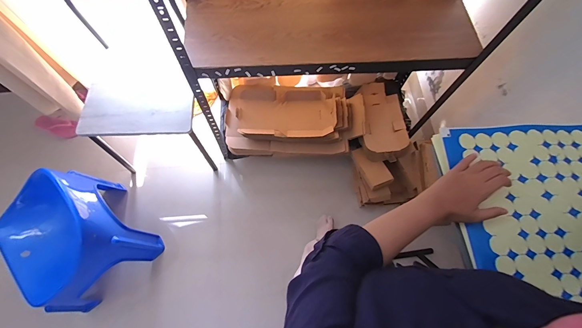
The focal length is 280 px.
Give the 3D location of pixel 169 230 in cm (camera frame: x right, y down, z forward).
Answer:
(-65.1, 35.6, 149.9)

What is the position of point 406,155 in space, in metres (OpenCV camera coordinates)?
(0.531, -0.038, 1.290)

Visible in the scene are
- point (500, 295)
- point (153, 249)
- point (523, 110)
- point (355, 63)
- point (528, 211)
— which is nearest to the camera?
point (500, 295)

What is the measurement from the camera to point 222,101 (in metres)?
1.44

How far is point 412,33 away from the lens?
3.037 feet

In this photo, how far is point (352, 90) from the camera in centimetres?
149.9

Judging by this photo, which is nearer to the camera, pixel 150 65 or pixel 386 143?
pixel 150 65

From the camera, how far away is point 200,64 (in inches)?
32.01

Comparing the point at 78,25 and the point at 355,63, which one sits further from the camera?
the point at 78,25

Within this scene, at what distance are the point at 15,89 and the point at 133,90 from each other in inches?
22.11

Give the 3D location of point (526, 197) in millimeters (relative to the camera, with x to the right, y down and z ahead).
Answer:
(394, 56, 471)

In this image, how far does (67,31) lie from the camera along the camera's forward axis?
3.522 feet

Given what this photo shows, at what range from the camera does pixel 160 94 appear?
1.09 meters

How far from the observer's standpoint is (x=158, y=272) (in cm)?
129.1

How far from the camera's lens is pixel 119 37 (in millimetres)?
1125

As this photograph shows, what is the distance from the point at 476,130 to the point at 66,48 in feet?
4.71

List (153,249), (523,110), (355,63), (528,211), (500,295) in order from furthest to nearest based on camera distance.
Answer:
1. (153,249)
2. (523,110)
3. (355,63)
4. (528,211)
5. (500,295)

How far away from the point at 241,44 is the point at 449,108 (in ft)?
3.18

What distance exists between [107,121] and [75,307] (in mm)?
767

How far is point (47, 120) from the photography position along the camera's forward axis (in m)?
1.47

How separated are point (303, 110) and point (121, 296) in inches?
45.70

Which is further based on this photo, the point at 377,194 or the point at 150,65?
the point at 377,194

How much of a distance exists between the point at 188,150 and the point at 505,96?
1.49 meters
